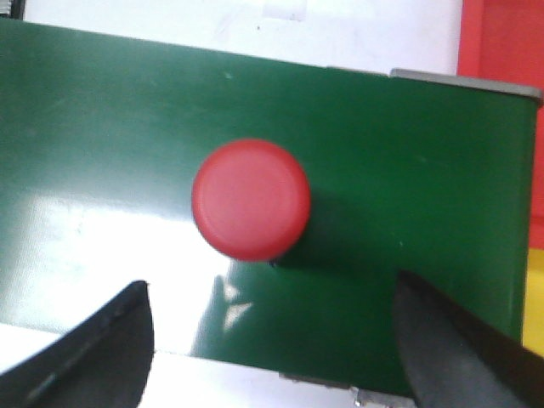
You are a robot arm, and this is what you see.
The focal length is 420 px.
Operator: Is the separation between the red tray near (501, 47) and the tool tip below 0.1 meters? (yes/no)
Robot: no
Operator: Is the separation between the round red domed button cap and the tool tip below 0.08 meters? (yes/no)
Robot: yes
